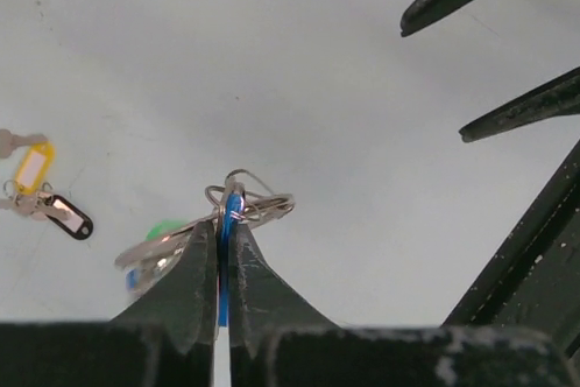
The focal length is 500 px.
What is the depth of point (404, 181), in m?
0.40
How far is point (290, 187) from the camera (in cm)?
40.6
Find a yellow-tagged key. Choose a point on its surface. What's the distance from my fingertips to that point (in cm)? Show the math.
Where the fingertips would meet: at (225, 232), depth ≈ 14.9 cm
Yellow-tagged key: at (40, 155), depth ≈ 42.7 cm
Forward = object depth - fingertip depth = 42.7 - 14.9 = 27.8 cm
Right of the fingertips ≈ -16.1 cm
Down from the fingertips ≈ -2.9 cm
Distance = √(forward² + right² + down²) = √(27.8² + (-16.1)² + (-2.9)²) = 32.3 cm
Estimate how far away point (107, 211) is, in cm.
42.2
